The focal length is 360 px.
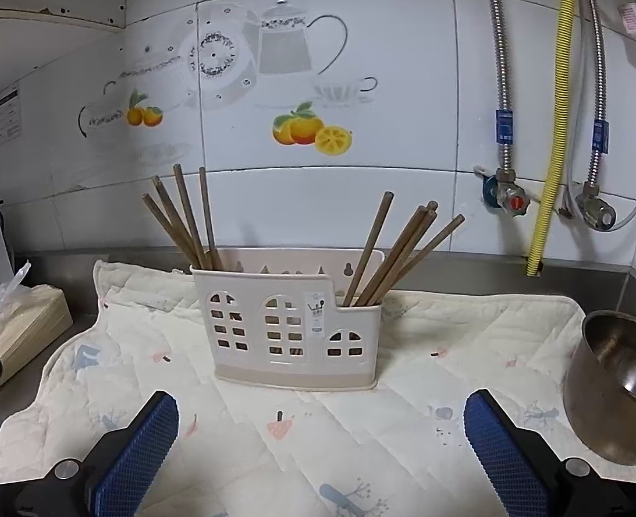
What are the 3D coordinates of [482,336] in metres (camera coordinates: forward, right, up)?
(0.436, 0.220, -0.101)

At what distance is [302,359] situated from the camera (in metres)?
0.370

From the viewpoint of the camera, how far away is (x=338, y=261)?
1.277 feet

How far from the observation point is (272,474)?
274 millimetres

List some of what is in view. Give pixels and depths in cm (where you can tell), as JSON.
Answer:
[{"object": "utensil holder", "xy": [293, 332], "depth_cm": 35.6}, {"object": "steel saucepan", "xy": [633, 382]}]

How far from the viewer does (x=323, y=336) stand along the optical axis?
0.356 metres

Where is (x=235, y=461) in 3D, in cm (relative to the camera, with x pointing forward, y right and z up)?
(28.7, -7.7, -18.6)

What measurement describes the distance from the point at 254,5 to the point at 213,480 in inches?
21.26

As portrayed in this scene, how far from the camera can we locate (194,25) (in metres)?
0.394

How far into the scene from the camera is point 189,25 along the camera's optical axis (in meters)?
0.395

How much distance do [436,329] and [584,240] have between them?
267 millimetres

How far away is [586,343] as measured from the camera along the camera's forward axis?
0.906 ft

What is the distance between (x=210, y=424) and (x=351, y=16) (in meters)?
0.498

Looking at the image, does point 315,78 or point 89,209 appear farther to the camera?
point 89,209

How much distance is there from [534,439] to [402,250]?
0.217 meters

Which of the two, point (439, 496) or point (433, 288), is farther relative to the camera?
point (433, 288)

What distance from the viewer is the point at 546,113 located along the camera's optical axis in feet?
1.209

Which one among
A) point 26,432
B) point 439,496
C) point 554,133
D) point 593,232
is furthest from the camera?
point 593,232
